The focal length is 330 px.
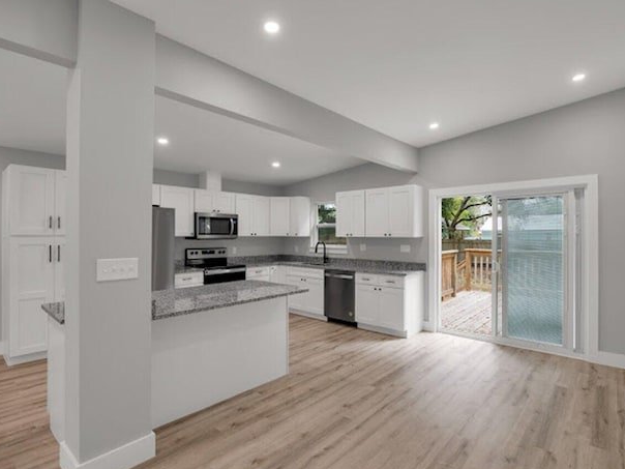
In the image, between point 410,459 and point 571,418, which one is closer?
point 410,459

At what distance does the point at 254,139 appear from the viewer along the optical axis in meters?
4.18

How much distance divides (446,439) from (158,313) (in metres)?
2.09

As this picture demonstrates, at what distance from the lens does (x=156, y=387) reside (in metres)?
2.31

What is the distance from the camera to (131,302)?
6.37ft

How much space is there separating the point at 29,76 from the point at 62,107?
52 cm

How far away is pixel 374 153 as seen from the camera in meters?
4.11

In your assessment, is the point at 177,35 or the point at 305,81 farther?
the point at 305,81

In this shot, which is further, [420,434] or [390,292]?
[390,292]

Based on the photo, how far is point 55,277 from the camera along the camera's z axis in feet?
12.1

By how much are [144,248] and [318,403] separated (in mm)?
1828

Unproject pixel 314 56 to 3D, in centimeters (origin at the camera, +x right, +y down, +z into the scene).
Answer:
(1, -133, 251)

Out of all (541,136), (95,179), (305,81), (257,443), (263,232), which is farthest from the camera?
(263,232)

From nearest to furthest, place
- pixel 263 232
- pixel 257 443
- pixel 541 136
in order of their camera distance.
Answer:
pixel 257 443
pixel 541 136
pixel 263 232

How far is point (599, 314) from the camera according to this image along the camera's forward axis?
3.54 m

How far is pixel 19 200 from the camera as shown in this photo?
11.3 ft

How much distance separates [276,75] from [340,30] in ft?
2.26

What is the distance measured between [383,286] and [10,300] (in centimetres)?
432

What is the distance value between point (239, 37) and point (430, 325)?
4.26 m

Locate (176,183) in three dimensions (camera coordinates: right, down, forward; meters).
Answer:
(-2.23, -0.83, 5.43)

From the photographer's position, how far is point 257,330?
117 inches

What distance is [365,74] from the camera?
2.81 meters

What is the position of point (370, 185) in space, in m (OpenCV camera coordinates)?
(0.97, -0.80, 5.53)
